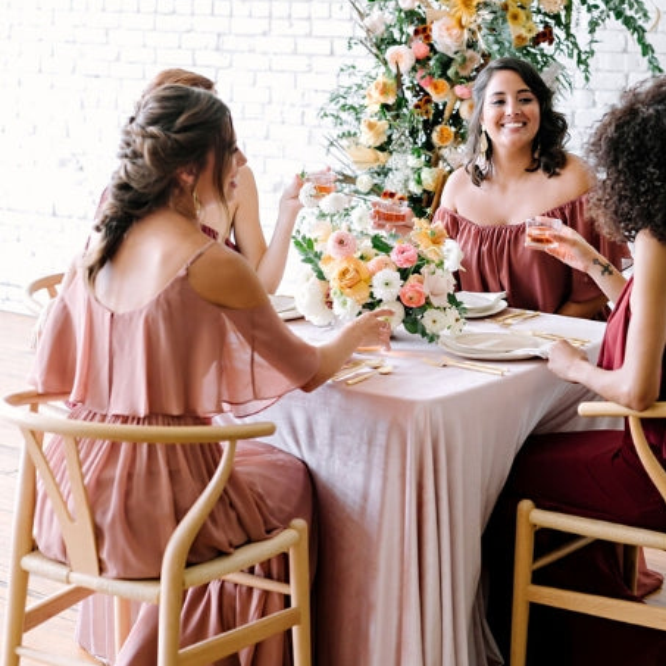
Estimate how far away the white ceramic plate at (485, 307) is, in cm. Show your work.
Edges: (463, 315), (506, 302)
Real span ≈ 11.3 cm
Span in pixels = sqrt((506 - 463)^2 + (315 - 302)^2) = 45 px
Focal length ≈ 1380 px
Distance = focal length * real span / span in pixels = 1380 * 11.3 / 45 = 346.5 cm
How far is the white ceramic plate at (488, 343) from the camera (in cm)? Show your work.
Edges: (438, 344), (551, 346)
Real span ≈ 25.6 cm
Span in pixels = sqrt((551 - 438)^2 + (346 - 344)^2) = 113 px
Distance = focal length * real span / span in pixels = 1380 * 25.6 / 113 = 312.6 cm
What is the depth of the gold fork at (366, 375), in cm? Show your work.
Edges: (341, 380), (392, 365)
Real span ≈ 11.3 cm
Span in pixels = sqrt((392 - 341)^2 + (380 - 365)^2) = 53 px
Distance = focal length * real span / span in pixels = 1380 * 11.3 / 53 = 294.2 cm
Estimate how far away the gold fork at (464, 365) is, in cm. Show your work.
Edges: (421, 359), (507, 371)
Real span ≈ 18.6 cm
Span in pixels = sqrt((507 - 421)^2 + (371 - 359)^2) = 87 px
Distance = focal length * real span / span in pixels = 1380 * 18.6 / 87 = 295.0 cm
